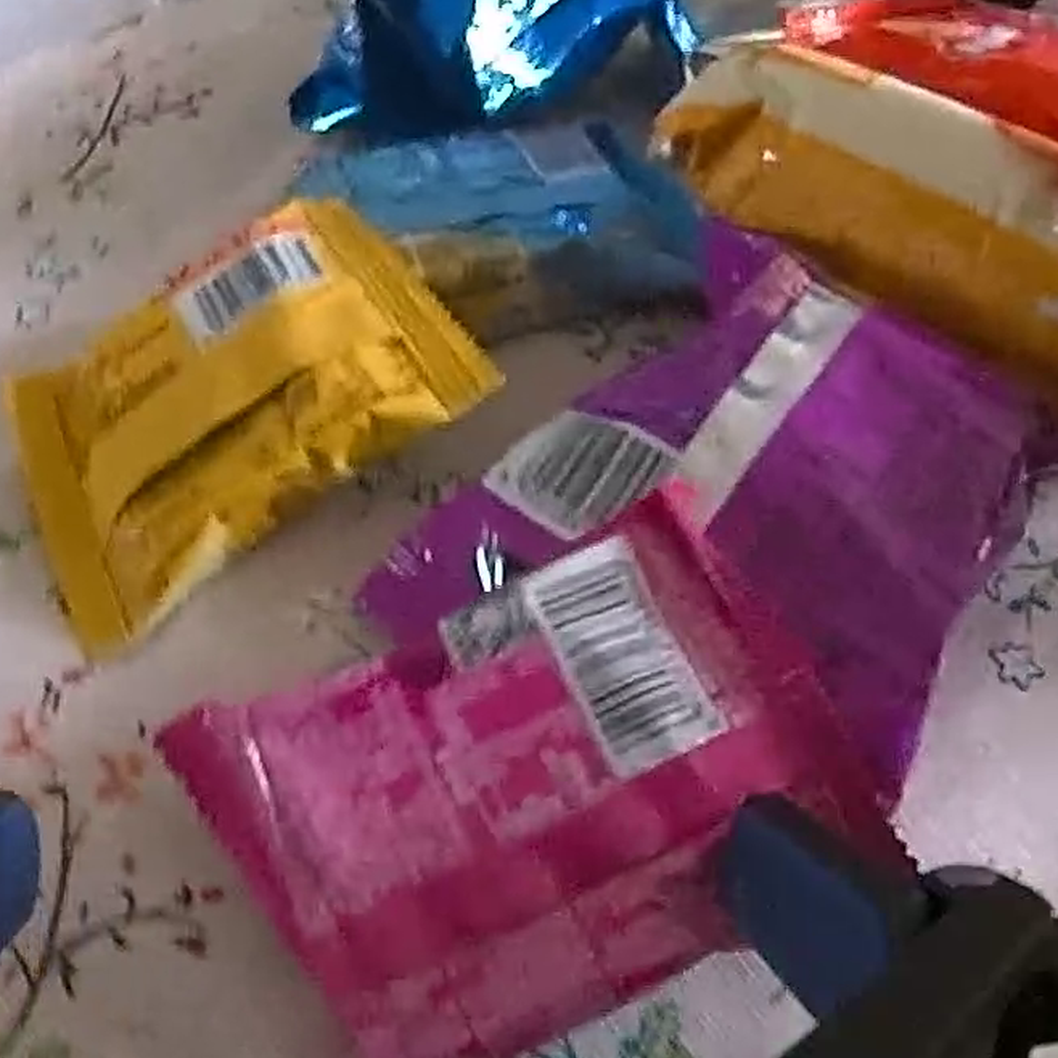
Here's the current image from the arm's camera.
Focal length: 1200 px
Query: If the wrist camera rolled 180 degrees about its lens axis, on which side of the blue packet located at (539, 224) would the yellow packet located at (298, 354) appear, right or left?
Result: right
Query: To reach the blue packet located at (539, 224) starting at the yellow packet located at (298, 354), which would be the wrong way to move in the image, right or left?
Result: left
